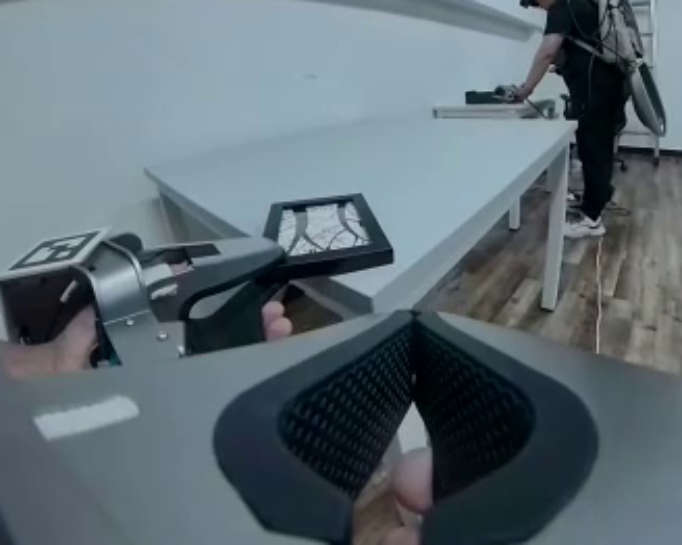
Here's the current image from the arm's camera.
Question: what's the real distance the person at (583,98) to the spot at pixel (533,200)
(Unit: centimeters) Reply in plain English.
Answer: Roughly 85.4 cm in a straight line.

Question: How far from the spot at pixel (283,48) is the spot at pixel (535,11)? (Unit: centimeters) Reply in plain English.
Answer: approx 251.6 cm

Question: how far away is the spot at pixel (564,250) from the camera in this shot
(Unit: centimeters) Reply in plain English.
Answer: It's roughly 130.5 cm from the lens.

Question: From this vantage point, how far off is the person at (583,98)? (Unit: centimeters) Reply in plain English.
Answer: About 104.8 cm.

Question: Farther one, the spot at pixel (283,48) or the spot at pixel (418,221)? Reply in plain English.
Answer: I think the spot at pixel (283,48).

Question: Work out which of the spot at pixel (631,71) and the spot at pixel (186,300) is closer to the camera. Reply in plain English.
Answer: The spot at pixel (186,300), I think.

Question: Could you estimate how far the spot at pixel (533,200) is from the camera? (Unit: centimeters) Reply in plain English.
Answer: Close to 181.6 cm.

